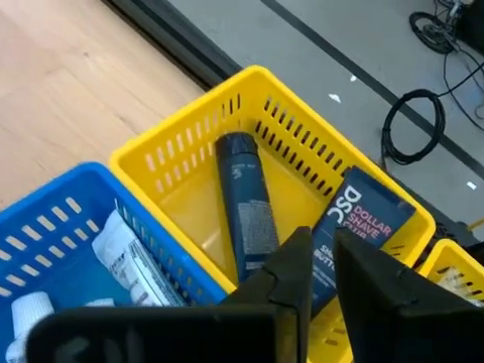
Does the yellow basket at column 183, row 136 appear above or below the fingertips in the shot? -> above
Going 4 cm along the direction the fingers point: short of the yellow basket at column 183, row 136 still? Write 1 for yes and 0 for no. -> 1
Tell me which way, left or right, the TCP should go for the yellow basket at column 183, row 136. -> left
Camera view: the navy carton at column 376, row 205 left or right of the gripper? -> right
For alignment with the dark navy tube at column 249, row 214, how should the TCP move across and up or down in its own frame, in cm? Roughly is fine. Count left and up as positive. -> [3, -3]
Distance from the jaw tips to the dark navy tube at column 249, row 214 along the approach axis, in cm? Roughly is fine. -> 8
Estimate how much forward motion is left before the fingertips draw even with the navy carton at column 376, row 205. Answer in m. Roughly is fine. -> 0.08
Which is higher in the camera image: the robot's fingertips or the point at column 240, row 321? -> the robot's fingertips
